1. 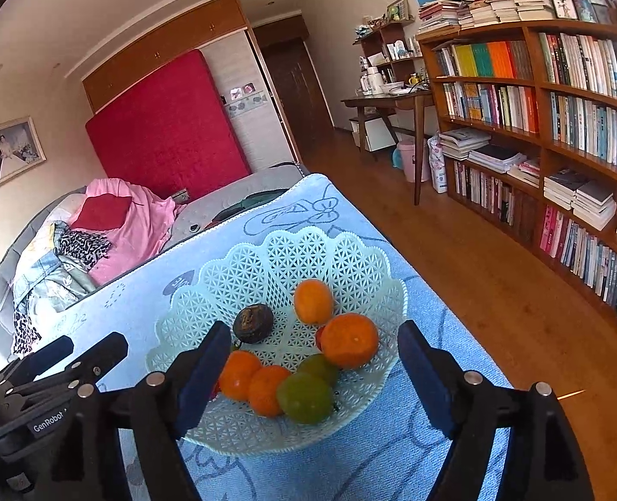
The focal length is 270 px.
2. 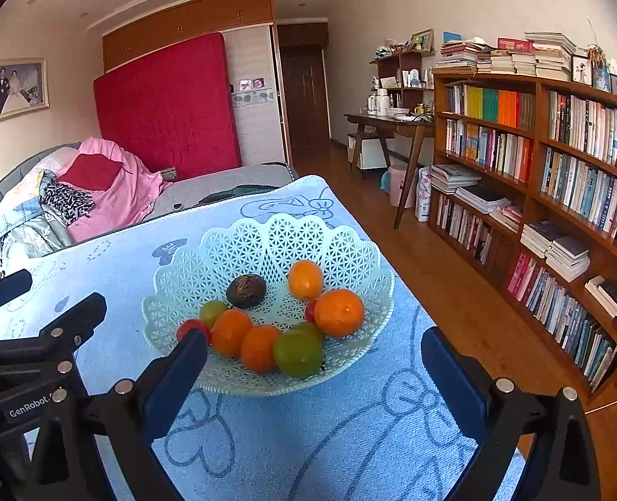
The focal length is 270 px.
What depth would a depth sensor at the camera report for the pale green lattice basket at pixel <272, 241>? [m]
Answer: About 0.30 m.
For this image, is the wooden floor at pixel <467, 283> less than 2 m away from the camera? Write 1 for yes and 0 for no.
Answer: 1
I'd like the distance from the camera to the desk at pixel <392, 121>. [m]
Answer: About 1.52 m.
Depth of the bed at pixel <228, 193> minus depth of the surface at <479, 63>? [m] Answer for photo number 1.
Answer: About 1.09 m.
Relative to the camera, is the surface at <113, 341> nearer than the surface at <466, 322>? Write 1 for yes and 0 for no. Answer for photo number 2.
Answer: 1
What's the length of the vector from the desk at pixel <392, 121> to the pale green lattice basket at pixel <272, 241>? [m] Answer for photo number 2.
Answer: About 1.58 m.
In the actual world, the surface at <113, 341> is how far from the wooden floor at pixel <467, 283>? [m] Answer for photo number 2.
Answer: About 1.50 m.
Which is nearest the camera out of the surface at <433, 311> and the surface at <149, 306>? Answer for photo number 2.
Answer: The surface at <149, 306>.
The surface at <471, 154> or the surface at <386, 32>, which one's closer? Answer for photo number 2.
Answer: The surface at <471, 154>.
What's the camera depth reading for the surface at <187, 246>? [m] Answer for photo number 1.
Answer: About 0.48 m.
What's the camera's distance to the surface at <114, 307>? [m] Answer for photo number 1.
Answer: About 0.39 m.
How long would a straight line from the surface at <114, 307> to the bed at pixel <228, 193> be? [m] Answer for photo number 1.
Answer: About 1.69 m.
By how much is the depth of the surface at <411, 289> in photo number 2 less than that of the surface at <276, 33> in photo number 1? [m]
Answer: 2.25 m.
